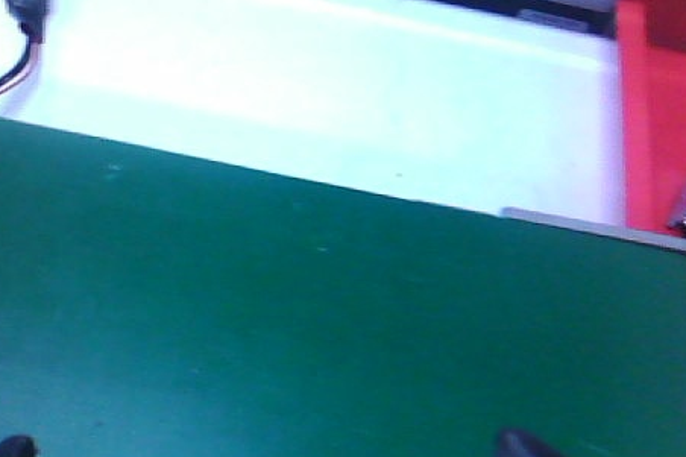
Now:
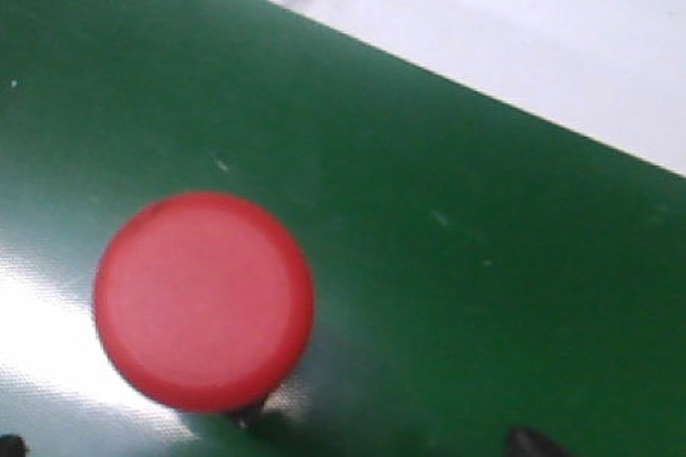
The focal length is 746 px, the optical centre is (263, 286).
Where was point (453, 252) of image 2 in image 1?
[114, 257]
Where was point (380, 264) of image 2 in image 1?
[55, 277]
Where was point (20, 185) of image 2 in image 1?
out of view
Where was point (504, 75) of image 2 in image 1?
[189, 144]
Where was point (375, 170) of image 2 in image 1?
[43, 208]
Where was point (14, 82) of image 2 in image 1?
out of view
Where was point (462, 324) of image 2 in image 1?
[129, 308]
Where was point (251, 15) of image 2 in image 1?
out of view
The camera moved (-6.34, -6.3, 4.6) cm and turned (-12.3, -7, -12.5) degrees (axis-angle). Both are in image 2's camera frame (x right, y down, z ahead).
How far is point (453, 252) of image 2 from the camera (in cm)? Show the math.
Match in image 1: (114, 257)
Lens distortion: small
With the camera's turn undone = (114, 257) rotated by (12.3, 7, 12.5) degrees = (231, 73)
Shift in x = 231 − 453 = -222 px
Pixels from centre = 231 − 263 = -32 px
Depth = (focal length × move right − pixels from centre × move ahead) / shift = (746 × (-6.34) − (-32) × 4.6) / (-222) = (-4729.64 − (-147.2)) / (-222) = -4582.44 / (-222) = 20.6 cm
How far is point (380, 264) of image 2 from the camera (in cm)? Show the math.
Match in image 1: (55, 277)
Lens distortion: small
With the camera's turn undone = (55, 277) rotated by (12.3, 7, 12.5) degrees = (170, 82)
Shift in x = 170 − 380 = -210 px
Pixels from centre = 170 − 263 = -93 px
Depth = (focal length × move right − pixels from centre × move ahead) / shift = (746 × (-6.34) − (-93) × 4.6) / (-210) = (-4729.64 − (-427.8)) / (-210) = -4301.84 / (-210) = 20.5 cm
